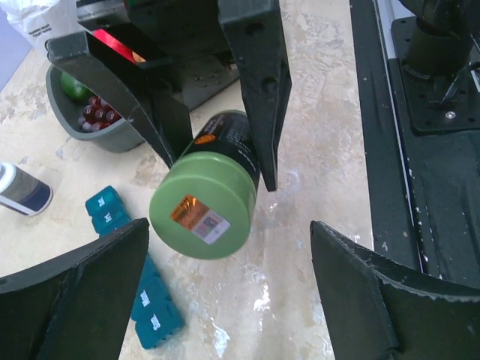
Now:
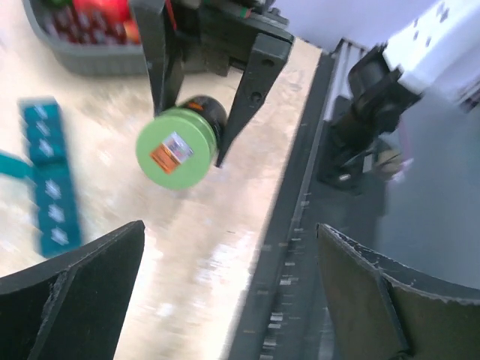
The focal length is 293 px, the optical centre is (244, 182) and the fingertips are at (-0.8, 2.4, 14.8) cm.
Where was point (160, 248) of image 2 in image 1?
[262, 296]
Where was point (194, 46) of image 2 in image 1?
[172, 66]
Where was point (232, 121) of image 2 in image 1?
[259, 130]
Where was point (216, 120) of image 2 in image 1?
[238, 141]
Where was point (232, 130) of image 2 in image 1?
[264, 138]
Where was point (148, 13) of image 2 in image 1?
[78, 60]
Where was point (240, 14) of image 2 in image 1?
out of view
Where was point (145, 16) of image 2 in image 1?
[78, 65]
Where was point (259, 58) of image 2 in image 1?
[239, 29]
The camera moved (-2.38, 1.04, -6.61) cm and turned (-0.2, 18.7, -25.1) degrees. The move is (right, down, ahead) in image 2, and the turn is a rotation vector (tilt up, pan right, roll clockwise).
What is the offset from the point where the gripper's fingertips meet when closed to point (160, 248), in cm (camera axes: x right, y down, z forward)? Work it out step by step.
Same point in image 1: (262, 296)
Lens distortion: small
Without the rotation = (262, 296) rotated by (0.2, -18.7, 25.1) degrees = (113, 277)
Shift in x = 113 - 160 = -47 px
Pixels from centre = 113 - 244 = -131 px
Depth = (focal length * move right - pixels from centre * move ahead) / shift = (293 * (-2.38) - (-131) * (-6.61)) / (-47) = (-697.34 - 865.91) / (-47) = -1563.25 / (-47) = 33.3 cm
Right of the camera = (x - centre x) * depth / focal length = (160 - 244) * 33.3 / 293 = -9.5 cm
Down from the camera = (y - centre y) * depth / focal length = (248 - 182) * 33.3 / 293 = 7.5 cm
From the fingertips = (right, down, depth) - fingertips = (-9.5, 7.5, 33.3) - (-0.8, 2.4, 14.8) = (-8.7, 5.1, 18.5) cm
Would the fingertips close on that exact spot? no
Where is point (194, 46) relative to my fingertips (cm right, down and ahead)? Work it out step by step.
Same point in image 1: (172, 66)
Lens distortion: small
Without the rotation = (172, 66) rotated by (0.2, -18.7, 25.1) degrees = (128, 8)
Shift in x = 128 - 194 = -66 px
Pixels from centre = 128 - 244 = -116 px
Depth = (focal length * move right - pixels from centre * move ahead) / shift = (293 * (-2.38) - (-116) * (-6.61)) / (-66) = (-697.34 - 766.76) / (-66) = -1464.1 / (-66) = 22.2 cm
Right of the camera = (x - centre x) * depth / focal length = (194 - 244) * 22.2 / 293 = -3.8 cm
Down from the camera = (y - centre y) * depth / focal length = (46 - 182) * 22.2 / 293 = -10.3 cm
From the fingertips = (right, down, depth) - fingertips = (-3.8, -10.3, 22.2) - (-0.8, 2.4, 14.8) = (-3.0, -12.7, 7.4) cm
Would the fingertips close on that exact spot? no
